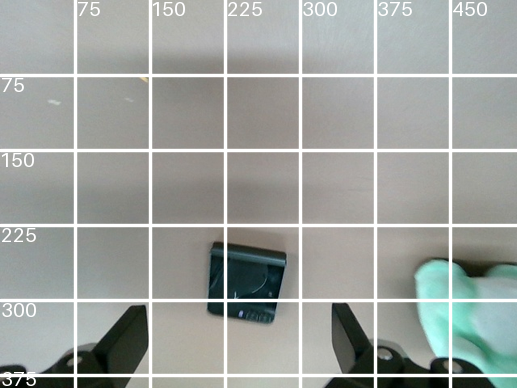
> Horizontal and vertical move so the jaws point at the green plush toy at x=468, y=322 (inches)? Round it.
Jog 6 inches to the right and 2 inches down.
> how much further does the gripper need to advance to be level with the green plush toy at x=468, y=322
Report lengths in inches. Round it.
2 inches.
